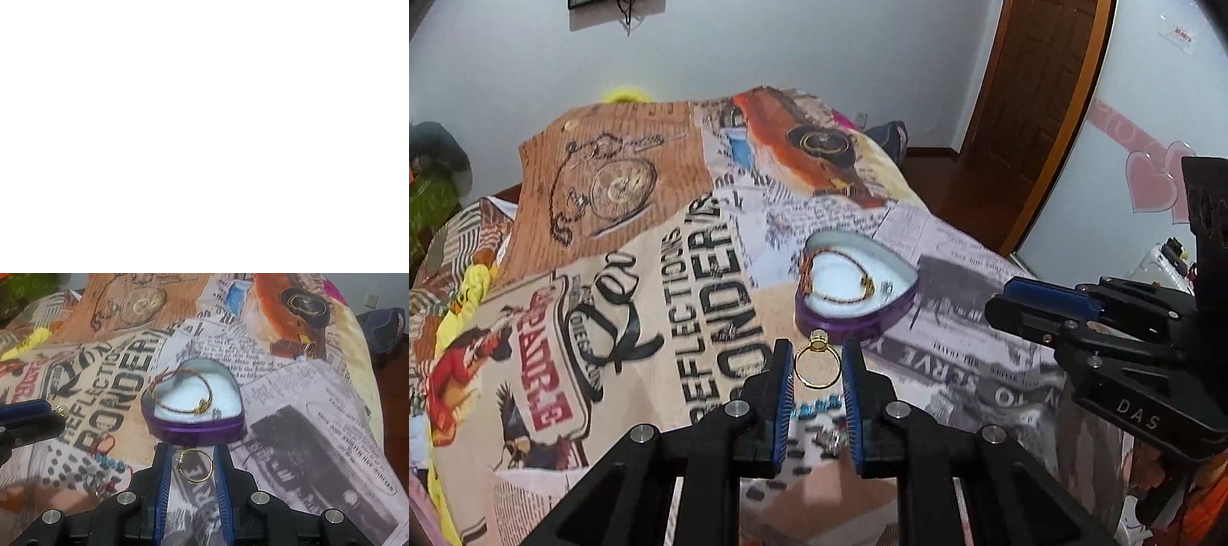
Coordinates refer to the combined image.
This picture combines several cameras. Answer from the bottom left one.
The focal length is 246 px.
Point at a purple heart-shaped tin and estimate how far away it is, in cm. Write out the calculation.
Pixel: (196, 430)
Edge pixels: (140, 407), (241, 397)
Span in pixels = √((241 - 140)² + (407 - 397)²) = 101 px
Actual span ≈ 9.5 cm
Depth = focal length × actual span / span in pixels = 246 × 9.5 / 101 = 23.1 cm
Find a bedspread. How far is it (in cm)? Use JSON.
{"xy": [295, 406], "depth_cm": 23.9}
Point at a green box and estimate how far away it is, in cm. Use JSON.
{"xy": [14, 287], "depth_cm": 115.4}
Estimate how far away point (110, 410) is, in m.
0.272
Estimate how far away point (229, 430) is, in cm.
21.2
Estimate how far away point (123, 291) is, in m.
0.600
